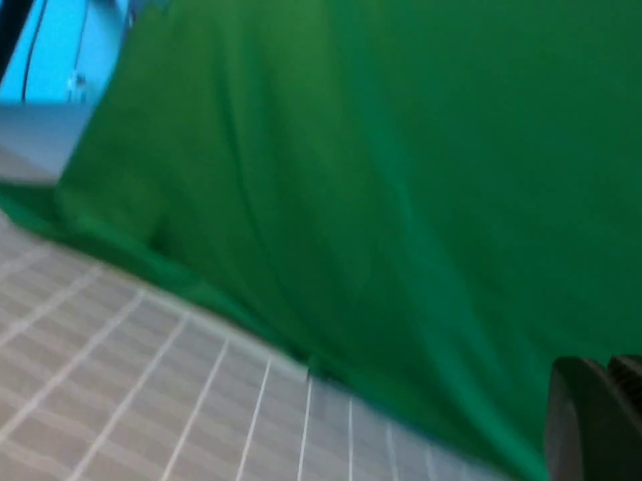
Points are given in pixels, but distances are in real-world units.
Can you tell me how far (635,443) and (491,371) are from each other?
59.8 cm

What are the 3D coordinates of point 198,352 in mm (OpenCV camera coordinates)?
(-120, 111, 606)

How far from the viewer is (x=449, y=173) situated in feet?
1.999

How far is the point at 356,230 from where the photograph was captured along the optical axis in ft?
2.100

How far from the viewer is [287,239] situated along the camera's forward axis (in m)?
0.659

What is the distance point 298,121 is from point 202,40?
0.125m

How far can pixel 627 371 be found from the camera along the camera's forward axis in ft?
0.336

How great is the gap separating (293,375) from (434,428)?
0.172 m

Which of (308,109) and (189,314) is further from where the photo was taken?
(189,314)

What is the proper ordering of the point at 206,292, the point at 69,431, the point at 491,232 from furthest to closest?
the point at 206,292 → the point at 491,232 → the point at 69,431

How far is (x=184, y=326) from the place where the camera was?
0.642 metres

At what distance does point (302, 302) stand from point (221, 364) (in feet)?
0.375

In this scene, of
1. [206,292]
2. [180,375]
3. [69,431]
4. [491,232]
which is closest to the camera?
[69,431]

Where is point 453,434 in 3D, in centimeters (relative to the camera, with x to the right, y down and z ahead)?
(15.1, 22.1, 67.7)

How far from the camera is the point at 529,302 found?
2.049ft

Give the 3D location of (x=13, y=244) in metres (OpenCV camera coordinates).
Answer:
(-0.297, 0.004, 0.614)

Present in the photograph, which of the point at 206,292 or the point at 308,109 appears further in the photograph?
the point at 206,292

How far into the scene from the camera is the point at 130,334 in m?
0.570

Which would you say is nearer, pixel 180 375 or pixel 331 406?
pixel 180 375

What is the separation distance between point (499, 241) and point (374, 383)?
0.214m

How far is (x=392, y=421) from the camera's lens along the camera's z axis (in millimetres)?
696

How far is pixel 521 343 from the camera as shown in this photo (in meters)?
0.637

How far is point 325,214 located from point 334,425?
0.219 m
